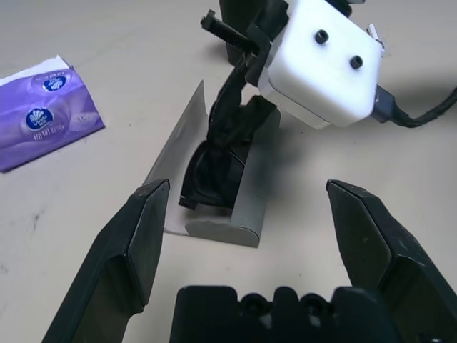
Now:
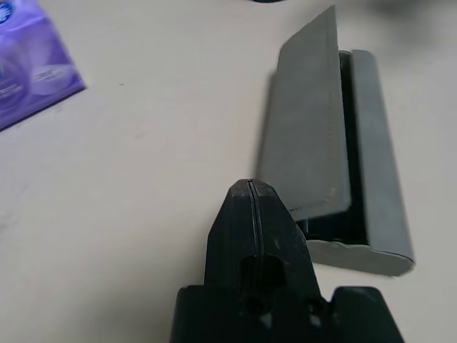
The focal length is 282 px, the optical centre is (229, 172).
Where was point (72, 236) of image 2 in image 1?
[81, 217]
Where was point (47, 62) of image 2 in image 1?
[81, 111]
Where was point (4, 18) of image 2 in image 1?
[58, 87]
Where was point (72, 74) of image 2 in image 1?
[96, 118]
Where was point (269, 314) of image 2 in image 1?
on the gripper
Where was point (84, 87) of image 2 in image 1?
[104, 126]
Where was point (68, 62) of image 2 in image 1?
[94, 111]
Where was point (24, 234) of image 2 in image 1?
[54, 215]
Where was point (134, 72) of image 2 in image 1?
[138, 117]
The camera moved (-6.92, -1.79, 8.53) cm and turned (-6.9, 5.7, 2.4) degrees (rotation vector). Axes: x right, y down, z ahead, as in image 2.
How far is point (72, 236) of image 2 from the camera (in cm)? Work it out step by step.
Match in image 1: (81, 217)
Lens distortion: small
Without the rotation = (81, 217) rotated by (6.9, -5.7, -2.4) degrees = (47, 191)
Parallax in y = 191 − 236 = -45 px
Pixels from centre = 191 − 172 = 19 px
Depth = (focal length × move down − pixels from centre × move ahead) ÷ parallax = (282 × (-1.79) − 19 × 8.53) ÷ (-45) = (-504.78 − 162.07) ÷ (-45) = -666.85 ÷ (-45) = 14.8 cm
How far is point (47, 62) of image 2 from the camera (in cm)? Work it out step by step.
Match in image 1: (81, 111)
Lens distortion: small
Without the rotation = (81, 111) rotated by (6.9, -5.7, -2.4) degrees = (34, 77)
Parallax in y = 77 − 62 = 15 px
Pixels from centre = 77 − 172 = -95 px
Depth = (focal length × move down − pixels from centre × move ahead) ÷ parallax = (282 × (-1.79) − (-95) × 8.53) ÷ 15 = (-504.78 − (-810.35)) ÷ 15 = 305.57 ÷ 15 = 20.4 cm
